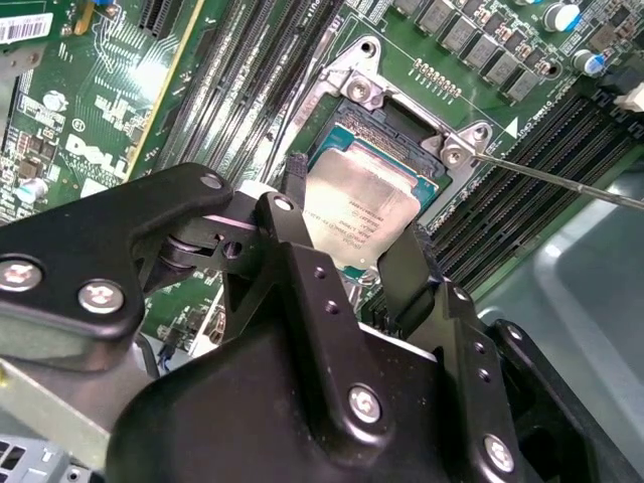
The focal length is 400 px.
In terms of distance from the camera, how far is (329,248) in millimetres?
154

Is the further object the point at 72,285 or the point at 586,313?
the point at 586,313

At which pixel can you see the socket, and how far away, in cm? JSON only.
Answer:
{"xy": [399, 144], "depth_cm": 15.9}

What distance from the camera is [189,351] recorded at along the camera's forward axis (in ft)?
0.76

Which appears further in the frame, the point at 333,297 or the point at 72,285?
the point at 333,297

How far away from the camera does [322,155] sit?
0.14 metres

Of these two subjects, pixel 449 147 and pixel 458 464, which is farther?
pixel 449 147

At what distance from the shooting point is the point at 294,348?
2.86 inches

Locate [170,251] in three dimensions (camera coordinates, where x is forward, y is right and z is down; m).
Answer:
(0.098, -0.037, 0.003)

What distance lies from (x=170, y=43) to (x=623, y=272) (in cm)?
19.2

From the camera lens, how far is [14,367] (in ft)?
0.18

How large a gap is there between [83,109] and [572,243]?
21.7 centimetres

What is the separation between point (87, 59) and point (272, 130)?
73 millimetres

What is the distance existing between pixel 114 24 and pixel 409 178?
0.12 meters

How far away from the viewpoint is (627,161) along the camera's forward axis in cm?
16.1

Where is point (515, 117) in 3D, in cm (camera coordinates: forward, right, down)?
(15.5, 7.7, -4.8)

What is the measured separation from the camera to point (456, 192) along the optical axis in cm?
17.1

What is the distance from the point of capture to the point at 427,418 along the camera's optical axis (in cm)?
7.5

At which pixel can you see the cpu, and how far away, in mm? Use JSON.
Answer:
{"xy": [367, 206], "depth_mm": 145}
